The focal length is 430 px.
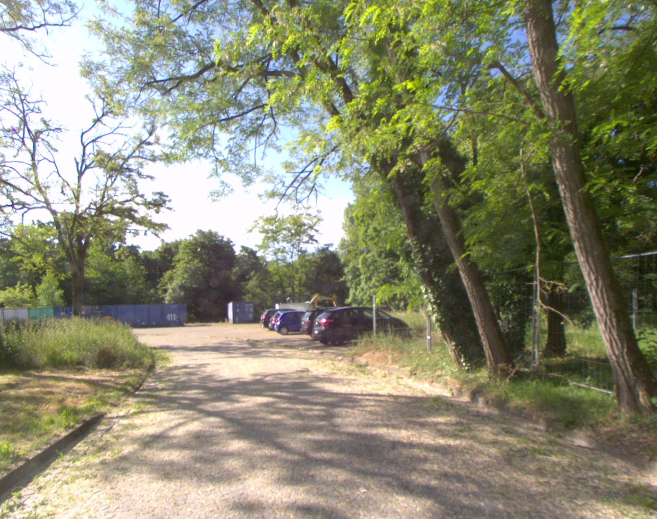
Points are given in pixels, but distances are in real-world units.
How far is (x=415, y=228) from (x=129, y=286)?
2838 inches

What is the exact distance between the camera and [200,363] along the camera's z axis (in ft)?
46.6

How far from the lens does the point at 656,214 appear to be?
9.22 metres

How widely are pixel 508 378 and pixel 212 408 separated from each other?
4.93 metres

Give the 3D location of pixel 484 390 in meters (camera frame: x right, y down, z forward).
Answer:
(2.46, 2.09, 6.78)

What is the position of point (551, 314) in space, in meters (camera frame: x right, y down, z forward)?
(4.83, 1.23, 9.71)

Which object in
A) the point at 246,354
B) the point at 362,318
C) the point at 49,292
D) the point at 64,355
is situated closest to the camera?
the point at 64,355

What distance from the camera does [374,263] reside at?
143ft

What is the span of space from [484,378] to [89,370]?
10.5 meters

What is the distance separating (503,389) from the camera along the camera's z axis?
6.63 meters

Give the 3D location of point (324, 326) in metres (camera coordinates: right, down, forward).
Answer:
(-0.20, 2.91, 18.08)

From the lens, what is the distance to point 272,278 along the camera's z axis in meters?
65.2

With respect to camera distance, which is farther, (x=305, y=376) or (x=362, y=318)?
(x=362, y=318)

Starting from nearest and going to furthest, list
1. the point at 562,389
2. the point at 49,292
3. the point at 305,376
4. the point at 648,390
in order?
the point at 648,390, the point at 562,389, the point at 305,376, the point at 49,292

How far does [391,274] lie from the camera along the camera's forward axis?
39778mm

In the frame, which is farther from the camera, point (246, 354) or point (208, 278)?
point (208, 278)

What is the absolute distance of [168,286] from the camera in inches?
2418

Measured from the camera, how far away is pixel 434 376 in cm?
864

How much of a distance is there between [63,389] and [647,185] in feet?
39.4

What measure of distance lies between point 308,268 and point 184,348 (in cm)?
4028

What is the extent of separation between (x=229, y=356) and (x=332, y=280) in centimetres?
4501

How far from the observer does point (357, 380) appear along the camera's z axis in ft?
32.0

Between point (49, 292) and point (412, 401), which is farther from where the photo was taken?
point (49, 292)
